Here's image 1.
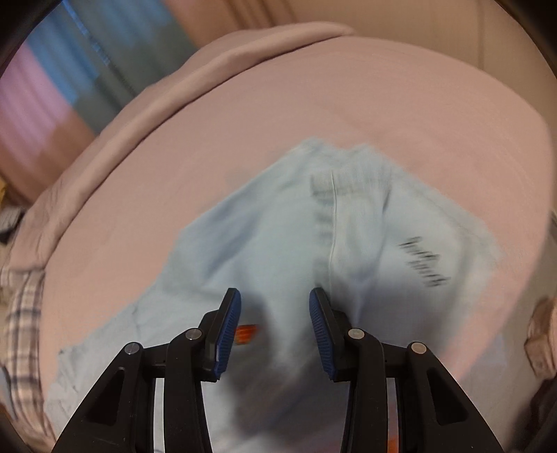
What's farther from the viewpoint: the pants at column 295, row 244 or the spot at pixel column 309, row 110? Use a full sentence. Between the pants at column 295, row 244 and the spot at pixel column 309, row 110, the greater distance from the camera belongs to the spot at pixel column 309, row 110.
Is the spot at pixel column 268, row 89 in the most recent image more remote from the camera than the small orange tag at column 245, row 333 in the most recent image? yep
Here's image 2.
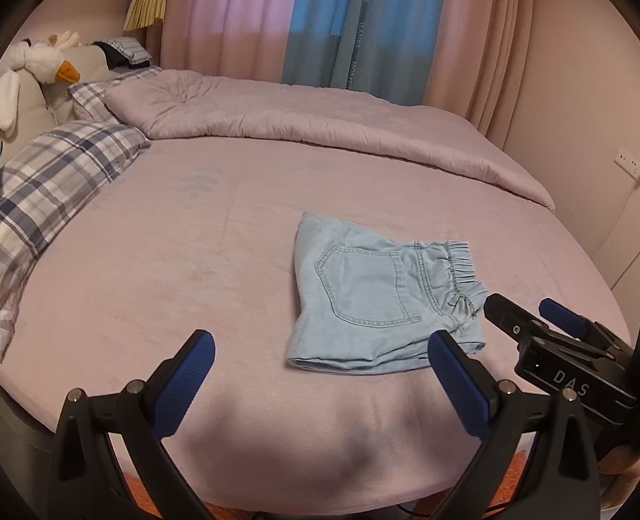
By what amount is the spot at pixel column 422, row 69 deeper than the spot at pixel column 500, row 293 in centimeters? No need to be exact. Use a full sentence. The difference in camera distance, the spot at pixel column 422, row 69 minus the spot at pixel column 500, row 293, is 74 centimeters.
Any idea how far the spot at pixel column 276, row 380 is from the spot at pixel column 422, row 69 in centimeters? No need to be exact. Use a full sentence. Taking depth into account, the spot at pixel column 276, row 380 and the spot at pixel column 422, row 69 are 161 centimeters apart.
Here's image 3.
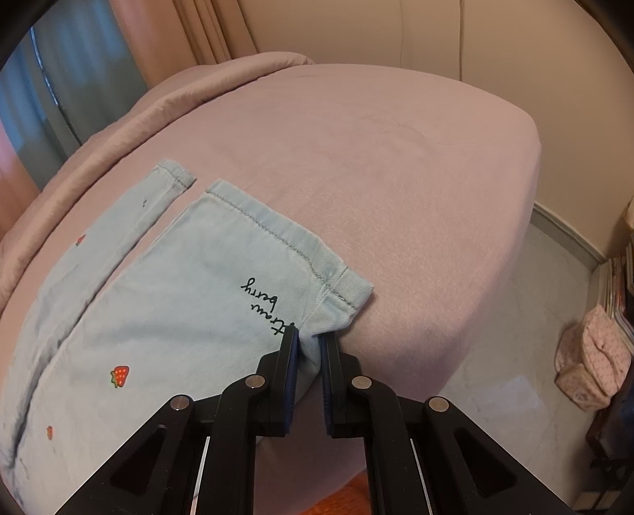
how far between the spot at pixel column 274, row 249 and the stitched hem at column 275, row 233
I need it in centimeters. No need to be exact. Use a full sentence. As the crow flies, the spot at pixel column 274, row 249 to the stitched hem at column 275, row 233 is 1 centimeter.
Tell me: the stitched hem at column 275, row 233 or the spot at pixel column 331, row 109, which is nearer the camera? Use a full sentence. Of the stitched hem at column 275, row 233 and the spot at pixel column 331, row 109, the one in front from the camera's view is the stitched hem at column 275, row 233.
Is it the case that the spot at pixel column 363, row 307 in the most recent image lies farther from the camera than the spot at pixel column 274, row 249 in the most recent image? nope
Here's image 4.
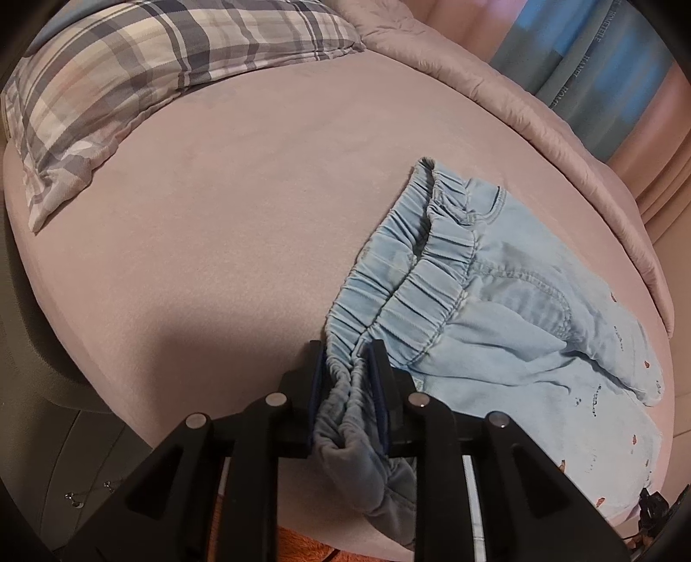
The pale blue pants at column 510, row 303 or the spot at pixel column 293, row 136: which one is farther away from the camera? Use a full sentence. In terms of distance to the camera, between the pale blue pants at column 510, row 303 and the spot at pixel column 293, row 136 the larger belongs to the spot at pixel column 293, row 136.
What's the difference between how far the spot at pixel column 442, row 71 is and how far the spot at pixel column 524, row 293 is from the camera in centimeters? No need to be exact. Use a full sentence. The range offset of the spot at pixel column 442, row 71 beyond the spot at pixel column 524, row 293 is 32 centimeters.
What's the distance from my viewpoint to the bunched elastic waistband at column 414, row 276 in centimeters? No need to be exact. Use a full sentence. Along the camera's viewing axis, the bunched elastic waistband at column 414, row 276 is 13 centimeters out.
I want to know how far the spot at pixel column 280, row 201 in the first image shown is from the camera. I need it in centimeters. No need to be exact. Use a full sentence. The spot at pixel column 280, row 201 in the first image shown sits 17 centimeters from the camera.
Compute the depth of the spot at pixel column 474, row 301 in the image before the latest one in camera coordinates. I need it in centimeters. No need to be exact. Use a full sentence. The depth at the spot at pixel column 474, row 301 in the image before the latest one is 10 centimeters.
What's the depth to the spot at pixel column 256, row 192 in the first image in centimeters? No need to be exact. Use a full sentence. From the lens, the spot at pixel column 256, row 192 in the first image is about 18 centimeters away.
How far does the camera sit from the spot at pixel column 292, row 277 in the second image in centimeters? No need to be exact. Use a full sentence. Measured from the camera, the spot at pixel column 292, row 277 in the second image is 31 centimeters away.
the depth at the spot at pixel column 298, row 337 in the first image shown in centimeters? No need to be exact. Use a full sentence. Relative to the camera, the spot at pixel column 298, row 337 in the first image shown sits at a depth of 12 centimeters.
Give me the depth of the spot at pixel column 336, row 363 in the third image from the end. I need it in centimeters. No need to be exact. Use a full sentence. The distance between the lens and the spot at pixel column 336, row 363 in the third image from the end is 21 centimeters.
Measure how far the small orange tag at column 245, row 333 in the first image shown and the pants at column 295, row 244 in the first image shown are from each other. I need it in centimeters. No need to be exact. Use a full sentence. From the small orange tag at column 245, row 333 in the first image shown to the pants at column 295, row 244 in the first image shown it is 7 centimeters.
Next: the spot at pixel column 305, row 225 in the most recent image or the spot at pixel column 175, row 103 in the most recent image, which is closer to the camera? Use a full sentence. Of the spot at pixel column 305, row 225 in the most recent image and the spot at pixel column 175, row 103 in the most recent image, the one in front from the camera's view is the spot at pixel column 305, row 225 in the most recent image.
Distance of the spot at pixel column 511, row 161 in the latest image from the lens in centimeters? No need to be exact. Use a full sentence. The depth at the spot at pixel column 511, row 161 in the latest image is 33 centimeters.
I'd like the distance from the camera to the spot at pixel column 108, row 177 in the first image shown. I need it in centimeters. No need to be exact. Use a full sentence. Along the camera's viewing axis, the spot at pixel column 108, row 177 in the first image shown is 50 centimeters out.
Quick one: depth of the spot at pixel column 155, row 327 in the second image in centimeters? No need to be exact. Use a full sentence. The spot at pixel column 155, row 327 in the second image is at a depth of 23 centimeters.
